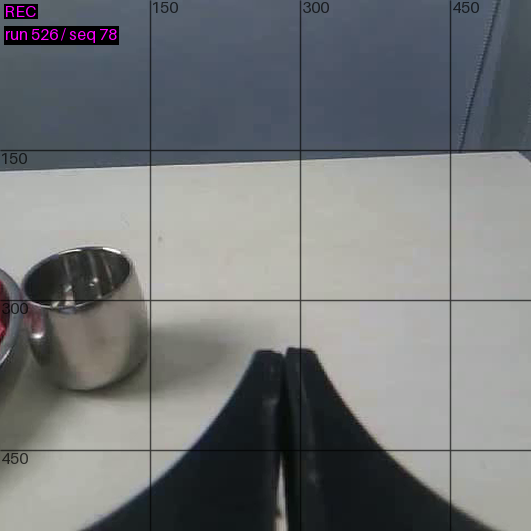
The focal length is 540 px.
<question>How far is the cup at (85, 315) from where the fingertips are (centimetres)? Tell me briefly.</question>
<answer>Around 23.6 centimetres to the cup at (85, 315).</answer>
